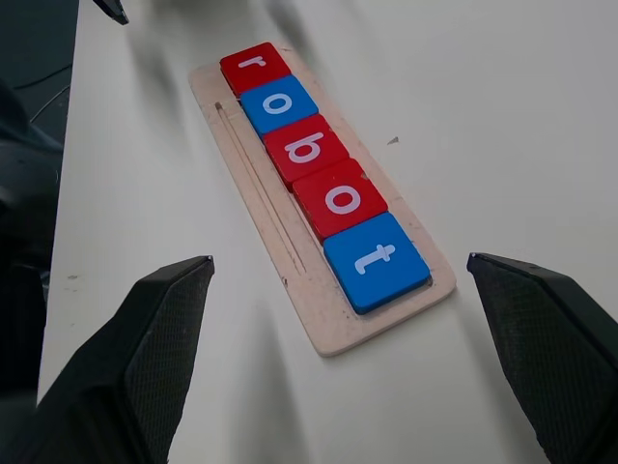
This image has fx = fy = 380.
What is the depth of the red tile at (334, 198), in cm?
15.9
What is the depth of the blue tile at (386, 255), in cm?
14.5
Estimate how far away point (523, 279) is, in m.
0.078
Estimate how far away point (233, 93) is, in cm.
19.9
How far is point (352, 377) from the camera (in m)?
0.135
